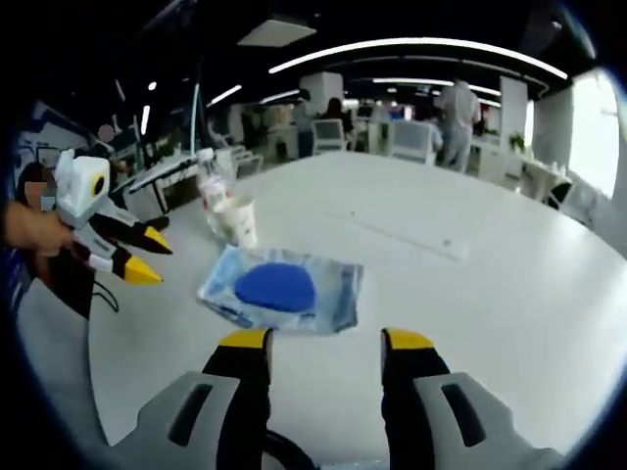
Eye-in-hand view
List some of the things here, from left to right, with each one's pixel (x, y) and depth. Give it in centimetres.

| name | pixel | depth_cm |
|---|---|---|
| plastic bottle | [213, 187] | 32.8 |
| white office chair | [230, 161] | 182.6 |
| paper cup | [235, 214] | 29.8 |
| white office chair | [241, 157] | 223.3 |
| white office chair | [328, 134] | 251.7 |
| blue and white packet | [338, 284] | 25.3 |
| white office chair | [409, 140] | 157.5 |

